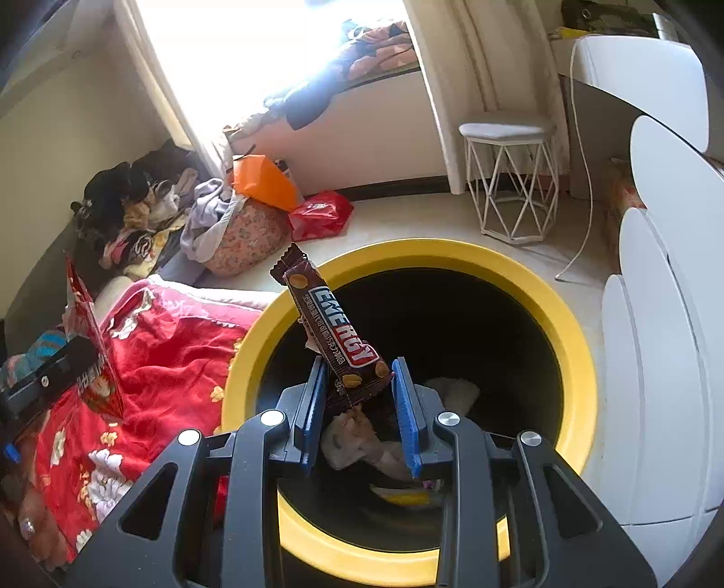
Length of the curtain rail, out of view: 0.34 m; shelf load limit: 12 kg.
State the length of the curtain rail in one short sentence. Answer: The curtain rail is 0.34 m long.
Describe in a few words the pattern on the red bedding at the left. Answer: White and yellowish flowers
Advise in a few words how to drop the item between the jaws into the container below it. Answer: Lower it inside the rim, then open the jaws.
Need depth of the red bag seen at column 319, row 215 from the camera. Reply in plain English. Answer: It's roughly 1.42 meters from the lens.
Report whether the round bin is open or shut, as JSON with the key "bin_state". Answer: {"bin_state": "open"}
